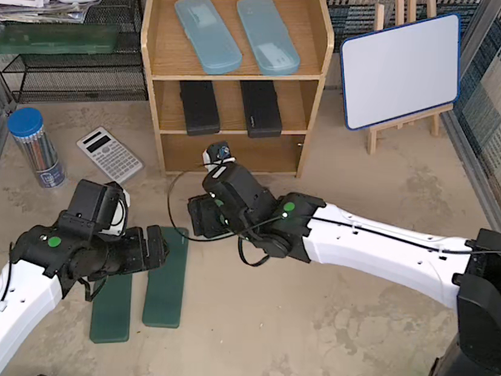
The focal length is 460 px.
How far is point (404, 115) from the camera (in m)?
1.070
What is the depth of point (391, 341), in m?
0.843
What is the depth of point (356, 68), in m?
0.994
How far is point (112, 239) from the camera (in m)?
0.678
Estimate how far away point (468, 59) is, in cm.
116.3
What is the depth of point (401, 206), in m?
1.010
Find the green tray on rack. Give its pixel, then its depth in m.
(13, 37), 1.009 m
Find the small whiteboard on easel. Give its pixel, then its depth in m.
(389, 74), 1.005 m
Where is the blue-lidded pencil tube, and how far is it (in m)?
(26, 124), 0.908 m
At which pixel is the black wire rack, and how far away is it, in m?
(27, 76), 1.183 m
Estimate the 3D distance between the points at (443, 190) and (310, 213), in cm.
60.4
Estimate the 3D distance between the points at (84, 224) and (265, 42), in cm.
46.5
